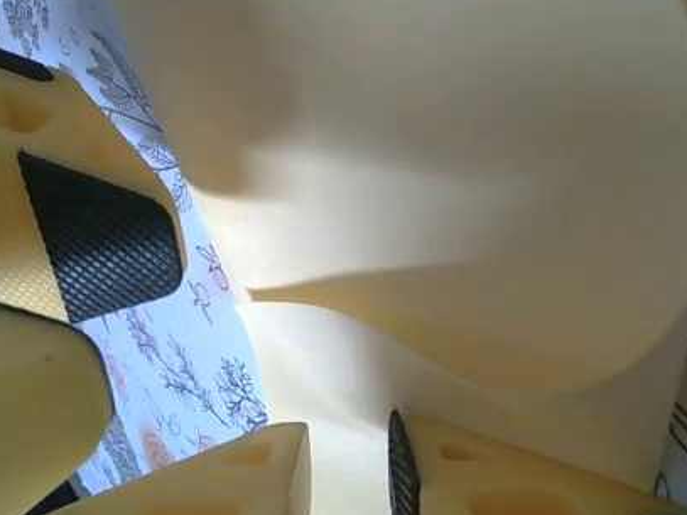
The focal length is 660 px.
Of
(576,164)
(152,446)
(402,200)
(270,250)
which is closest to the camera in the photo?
(576,164)

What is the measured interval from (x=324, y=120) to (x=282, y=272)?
0.032 m

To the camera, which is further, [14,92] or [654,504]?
[14,92]

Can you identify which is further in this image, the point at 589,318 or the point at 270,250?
the point at 270,250

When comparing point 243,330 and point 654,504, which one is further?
point 243,330

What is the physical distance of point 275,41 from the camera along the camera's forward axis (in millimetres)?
90

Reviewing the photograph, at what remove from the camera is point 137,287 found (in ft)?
0.323

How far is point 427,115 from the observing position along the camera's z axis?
2.87 inches

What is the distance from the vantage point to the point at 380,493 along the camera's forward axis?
4.42 inches

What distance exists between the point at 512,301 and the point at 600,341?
0.011 metres

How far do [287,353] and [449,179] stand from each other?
0.055 m

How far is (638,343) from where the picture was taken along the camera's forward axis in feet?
0.208

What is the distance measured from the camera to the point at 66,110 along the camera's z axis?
9.8 centimetres

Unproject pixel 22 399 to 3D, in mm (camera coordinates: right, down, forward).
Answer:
(-30, 13, 63)

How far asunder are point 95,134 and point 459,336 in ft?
0.196

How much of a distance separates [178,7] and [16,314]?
0.210 ft

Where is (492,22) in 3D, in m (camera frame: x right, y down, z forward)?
(0.014, -0.023, 0.062)

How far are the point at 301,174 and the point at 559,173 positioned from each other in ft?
0.141

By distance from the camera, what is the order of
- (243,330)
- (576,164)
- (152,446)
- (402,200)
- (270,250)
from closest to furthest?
1. (576,164)
2. (402,200)
3. (270,250)
4. (243,330)
5. (152,446)

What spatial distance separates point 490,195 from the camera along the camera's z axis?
2.78 inches

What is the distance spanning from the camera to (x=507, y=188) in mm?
69

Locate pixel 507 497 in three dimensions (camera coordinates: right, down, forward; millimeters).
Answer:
(18, 26, 73)

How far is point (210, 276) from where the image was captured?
5.52 inches
